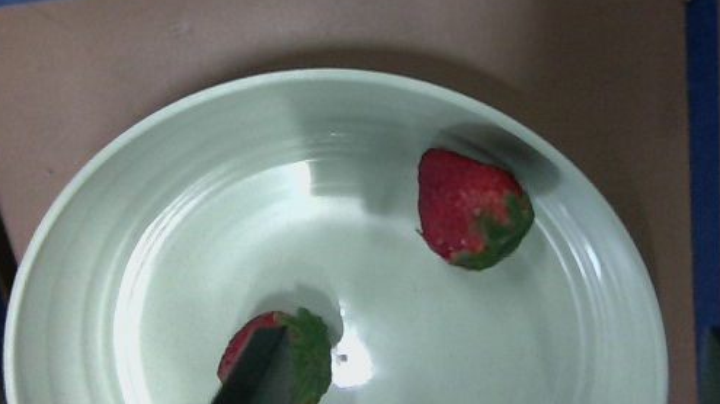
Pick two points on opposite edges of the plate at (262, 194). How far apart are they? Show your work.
True size: about 17.8 cm
Edges: (19, 271), (645, 271)
Apparent size = 645 - 19 = 626 px
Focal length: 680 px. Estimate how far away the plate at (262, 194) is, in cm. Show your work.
Distance = focal length * true size / apparent size = 680 * 17.8 / 626 = 19.3 cm
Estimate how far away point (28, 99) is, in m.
0.21
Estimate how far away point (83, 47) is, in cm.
20.6
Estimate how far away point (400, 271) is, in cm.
21.7
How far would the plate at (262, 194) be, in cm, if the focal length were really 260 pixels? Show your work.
Distance = focal length * true size / apparent size = 260 * 17.8 / 626 = 7.4 cm
